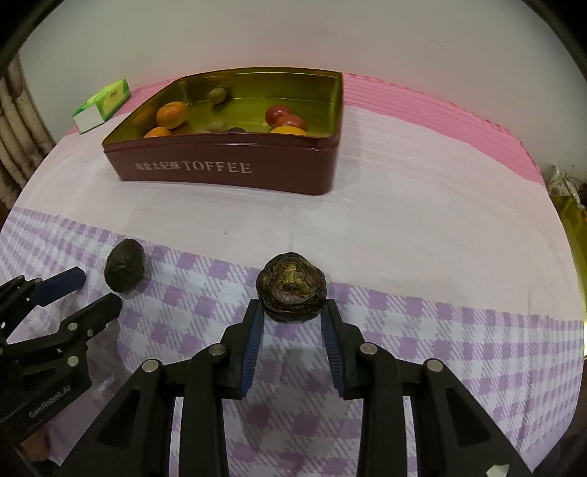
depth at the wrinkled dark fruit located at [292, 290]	11.2 centimeters
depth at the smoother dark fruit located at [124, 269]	11.5 centimeters
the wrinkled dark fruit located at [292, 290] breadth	3.8 centimeters
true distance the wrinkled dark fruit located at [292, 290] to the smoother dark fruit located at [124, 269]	10.7 centimeters
